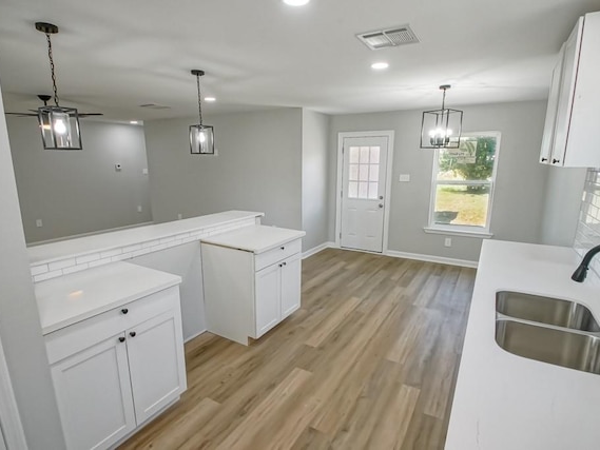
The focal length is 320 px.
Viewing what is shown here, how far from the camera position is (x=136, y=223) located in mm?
7862

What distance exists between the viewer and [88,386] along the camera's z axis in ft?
5.29

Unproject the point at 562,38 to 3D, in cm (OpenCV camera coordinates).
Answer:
(164, -117, 196)

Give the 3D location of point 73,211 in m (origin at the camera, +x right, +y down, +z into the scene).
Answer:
(-4.63, -0.28, 6.62)

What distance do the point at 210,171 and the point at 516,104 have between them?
4.92 metres

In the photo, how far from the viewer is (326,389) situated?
2276mm

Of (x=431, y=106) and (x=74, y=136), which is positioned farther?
(x=431, y=106)

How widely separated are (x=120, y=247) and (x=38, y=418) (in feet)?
3.50

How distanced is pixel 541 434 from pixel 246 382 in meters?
1.95

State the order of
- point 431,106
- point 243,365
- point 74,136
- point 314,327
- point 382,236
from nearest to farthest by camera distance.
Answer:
1. point 74,136
2. point 243,365
3. point 314,327
4. point 431,106
5. point 382,236

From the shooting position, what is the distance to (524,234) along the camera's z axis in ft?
14.4

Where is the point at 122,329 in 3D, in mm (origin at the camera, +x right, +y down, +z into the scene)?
(-942, 556, 1716)

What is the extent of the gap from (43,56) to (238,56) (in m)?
1.50

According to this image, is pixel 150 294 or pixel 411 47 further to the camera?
pixel 411 47

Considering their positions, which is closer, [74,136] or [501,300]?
[501,300]

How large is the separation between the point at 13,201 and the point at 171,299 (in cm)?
94

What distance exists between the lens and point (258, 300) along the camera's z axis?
8.98ft

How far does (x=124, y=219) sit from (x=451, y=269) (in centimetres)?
704

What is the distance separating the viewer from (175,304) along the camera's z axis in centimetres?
200

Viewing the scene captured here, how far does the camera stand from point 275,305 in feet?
9.78

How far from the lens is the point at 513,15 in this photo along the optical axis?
1.69m

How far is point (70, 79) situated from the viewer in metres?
3.22

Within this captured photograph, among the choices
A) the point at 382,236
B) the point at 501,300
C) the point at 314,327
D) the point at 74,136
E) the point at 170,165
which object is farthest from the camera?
the point at 170,165
